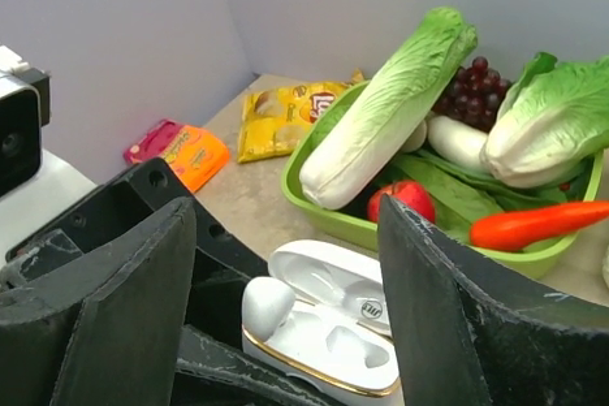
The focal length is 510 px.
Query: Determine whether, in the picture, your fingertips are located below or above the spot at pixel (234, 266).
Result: above
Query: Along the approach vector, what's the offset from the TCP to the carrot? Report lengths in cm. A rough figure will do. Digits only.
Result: 18
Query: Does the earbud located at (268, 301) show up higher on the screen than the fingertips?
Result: no
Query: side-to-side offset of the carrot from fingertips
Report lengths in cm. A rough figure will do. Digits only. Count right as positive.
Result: 22
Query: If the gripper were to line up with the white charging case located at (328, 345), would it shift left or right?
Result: right
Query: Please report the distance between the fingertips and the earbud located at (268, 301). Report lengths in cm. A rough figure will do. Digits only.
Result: 3
